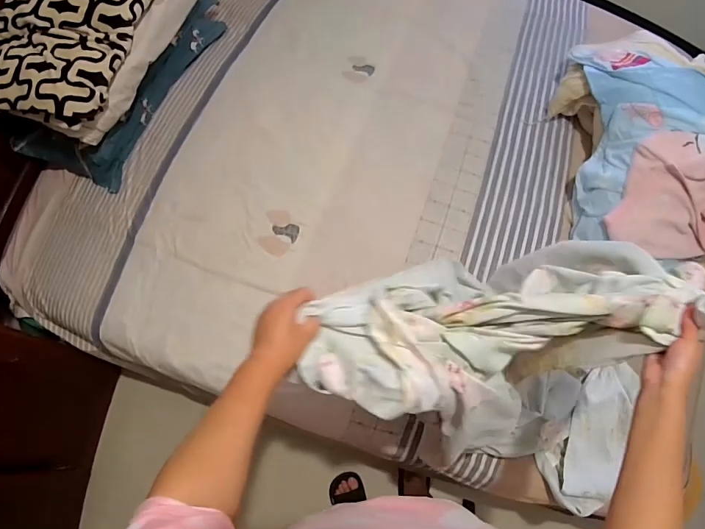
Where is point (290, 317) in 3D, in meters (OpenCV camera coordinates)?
(-0.081, 0.068, 0.575)

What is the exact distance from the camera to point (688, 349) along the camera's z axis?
404 mm

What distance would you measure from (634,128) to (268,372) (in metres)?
1.011

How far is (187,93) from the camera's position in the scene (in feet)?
4.363

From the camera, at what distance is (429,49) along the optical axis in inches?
54.62

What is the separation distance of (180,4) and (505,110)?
1046 mm

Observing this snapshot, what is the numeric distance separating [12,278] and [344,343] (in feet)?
4.206

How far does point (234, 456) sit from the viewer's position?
17.05 inches

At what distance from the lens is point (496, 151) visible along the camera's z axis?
3.978 feet

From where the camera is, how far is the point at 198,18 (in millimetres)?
1317

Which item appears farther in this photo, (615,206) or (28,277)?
(28,277)

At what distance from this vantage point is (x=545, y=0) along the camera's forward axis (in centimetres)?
144.1

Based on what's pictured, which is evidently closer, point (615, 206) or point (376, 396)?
point (376, 396)

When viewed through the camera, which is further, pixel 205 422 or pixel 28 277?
pixel 28 277

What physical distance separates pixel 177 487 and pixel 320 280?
75.4cm

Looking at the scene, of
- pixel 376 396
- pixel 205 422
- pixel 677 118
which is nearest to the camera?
pixel 205 422

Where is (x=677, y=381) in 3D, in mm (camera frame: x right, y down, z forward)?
(356, 119, 388)

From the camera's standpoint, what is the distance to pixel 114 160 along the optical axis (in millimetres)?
1244

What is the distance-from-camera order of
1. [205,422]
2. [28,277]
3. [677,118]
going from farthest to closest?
1. [28,277]
2. [677,118]
3. [205,422]

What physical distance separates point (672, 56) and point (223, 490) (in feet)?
4.733

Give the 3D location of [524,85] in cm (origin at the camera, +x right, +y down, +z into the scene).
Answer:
(54.8, -60.3, 132.4)

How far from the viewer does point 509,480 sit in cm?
95.5

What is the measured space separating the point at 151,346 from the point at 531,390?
0.933 metres
